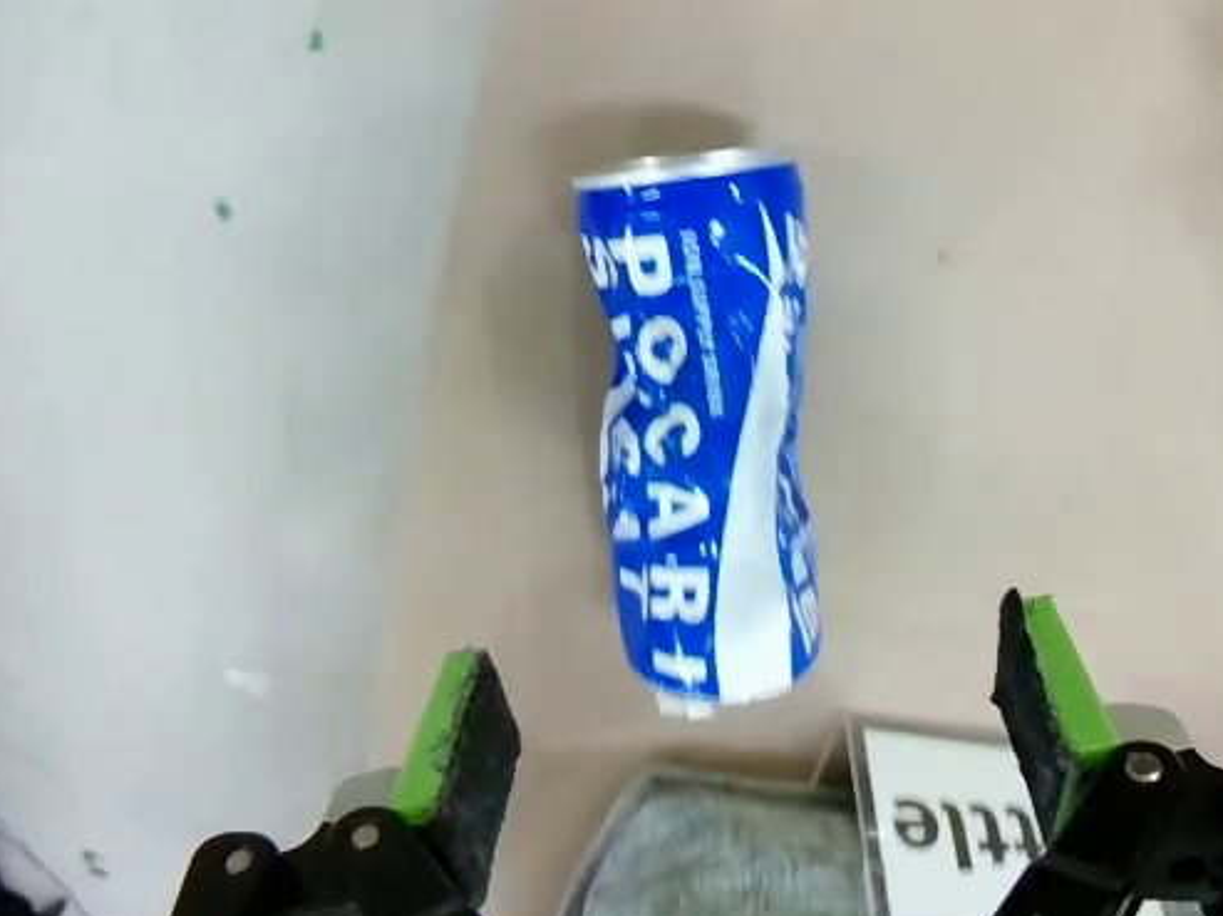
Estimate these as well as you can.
which farther the Bottle card vs the blue can = the Bottle card
point-to-point distance the Bottle card @ (929, 800)–the blue can @ (700, 433) = 16 centimeters
the blue can breadth = 5 centimeters
